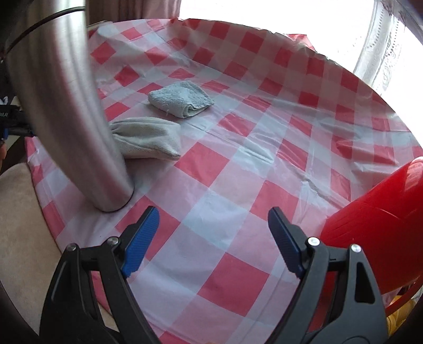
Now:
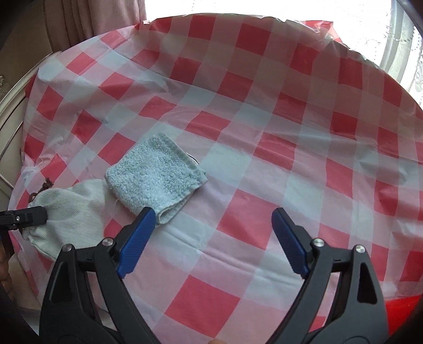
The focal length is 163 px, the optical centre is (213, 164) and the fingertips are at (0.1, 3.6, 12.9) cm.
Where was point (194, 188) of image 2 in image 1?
[206, 104]
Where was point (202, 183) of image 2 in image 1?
[211, 104]
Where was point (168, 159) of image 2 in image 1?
[192, 92]
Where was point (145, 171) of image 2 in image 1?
[179, 92]
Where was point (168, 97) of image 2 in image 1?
[189, 70]
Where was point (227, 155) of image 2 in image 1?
[225, 99]
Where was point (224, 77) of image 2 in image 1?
[229, 64]
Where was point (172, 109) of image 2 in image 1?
[191, 77]
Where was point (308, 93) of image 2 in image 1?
[284, 78]
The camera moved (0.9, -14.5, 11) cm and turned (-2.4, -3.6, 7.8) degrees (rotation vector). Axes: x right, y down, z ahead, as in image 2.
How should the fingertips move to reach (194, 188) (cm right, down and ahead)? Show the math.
In image 1: (206, 104)
Lens distortion: small
With the camera's turn undone = (206, 104) rotated by (2.4, 3.6, -7.8) degrees = (208, 97)
Disparity in y = 97 − 188 = -91 px
Pixels from centre = 97 − 164 = -67 px
Depth = (focal length × move down − pixels from centre × move ahead) / disparity = (163 × (-14.5) − (-67) × 11) / (-91) = (-2363.5 − (-737)) / (-91) = -1626.5 / (-91) = 17.9 cm
Right of the camera = (x − centre x) × depth / focal length = (194 − 213) × 17.9 / 163 = -2.1 cm
Down from the camera = (y − centre y) × depth / focal length = (188 − 164) × 17.9 / 163 = 2.6 cm
Offset = (right, down, depth) − fingertips = (-2.1, 2.6, 17.9) − (0.1, 3.6, 12.9) = (-2.2, -1.0, 5.0) cm
If I closed now, would that point be between the fingertips? no
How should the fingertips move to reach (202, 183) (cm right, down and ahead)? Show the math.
In image 1: (211, 104)
Lens distortion: small
With the camera's turn undone = (211, 104) rotated by (2.4, 3.6, -7.8) degrees = (213, 96)
Disparity in y = 96 − 183 = -87 px
Pixels from centre = 96 − 164 = -68 px
Depth = (focal length × move down − pixels from centre × move ahead) / disparity = (163 × (-14.5) − (-68) × 11) / (-87) = (-2363.5 − (-748)) / (-87) = -1615.5 / (-87) = 18.6 cm
Right of the camera = (x − centre x) × depth / focal length = (202 − 213) × 18.6 / 163 = -1.3 cm
Down from the camera = (y − centre y) × depth / focal length = (183 − 164) × 18.6 / 163 = 2.2 cm
Offset = (right, down, depth) − fingertips = (-1.3, 2.2, 18.6) − (0.1, 3.6, 12.9) = (-1.4, -1.4, 5.7) cm
If I closed now, would that point be between the fingertips? no
